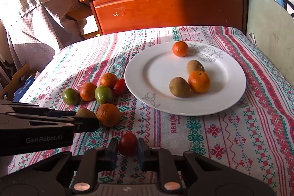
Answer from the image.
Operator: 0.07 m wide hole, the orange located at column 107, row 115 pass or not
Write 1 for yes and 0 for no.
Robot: 1
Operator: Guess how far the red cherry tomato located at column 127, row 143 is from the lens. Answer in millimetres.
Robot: It's 137 mm away.
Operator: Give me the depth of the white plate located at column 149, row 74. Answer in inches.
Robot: Approximately 10.2 in.
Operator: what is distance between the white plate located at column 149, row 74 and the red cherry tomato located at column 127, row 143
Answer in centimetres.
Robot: That's roughly 15.4 cm.
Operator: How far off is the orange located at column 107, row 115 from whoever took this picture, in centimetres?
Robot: 19.1 cm or so.
